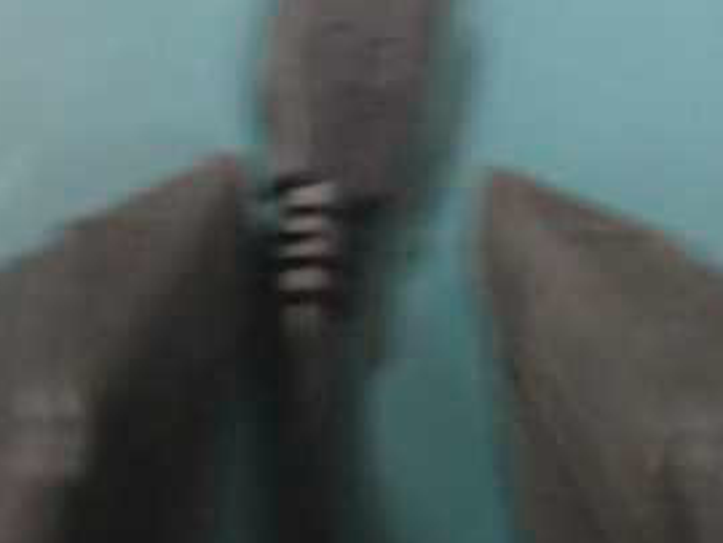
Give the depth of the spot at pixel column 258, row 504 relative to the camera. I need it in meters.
approx. 0.155 meters

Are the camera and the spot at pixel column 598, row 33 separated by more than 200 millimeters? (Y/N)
N

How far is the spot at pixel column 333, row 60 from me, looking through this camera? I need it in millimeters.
approx. 155 millimeters

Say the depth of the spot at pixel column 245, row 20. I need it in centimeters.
approx. 15.0 centimeters

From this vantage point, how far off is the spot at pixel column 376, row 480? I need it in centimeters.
approx. 15.8 centimeters

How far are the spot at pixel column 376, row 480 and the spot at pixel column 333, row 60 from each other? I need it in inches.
approx. 1.5 inches

